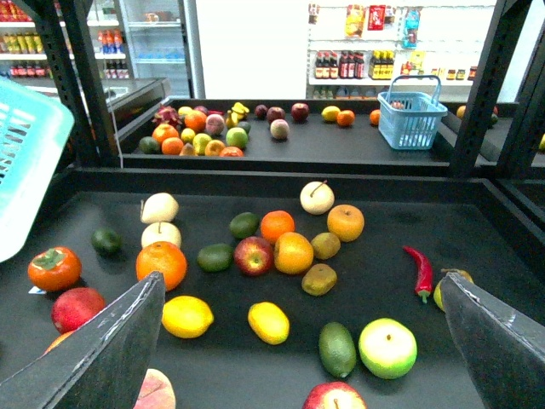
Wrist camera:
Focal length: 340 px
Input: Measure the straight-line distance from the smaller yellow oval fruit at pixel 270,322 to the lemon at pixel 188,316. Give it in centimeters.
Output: Around 13.5 cm.
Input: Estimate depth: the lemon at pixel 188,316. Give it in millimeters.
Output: Depth: 556 mm.
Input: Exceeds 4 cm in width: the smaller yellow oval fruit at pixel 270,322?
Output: yes
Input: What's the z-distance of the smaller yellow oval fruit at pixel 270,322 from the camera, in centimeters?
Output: Approximately 55.6 cm.
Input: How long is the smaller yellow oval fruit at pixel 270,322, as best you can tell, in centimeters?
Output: 8.4 cm or so.
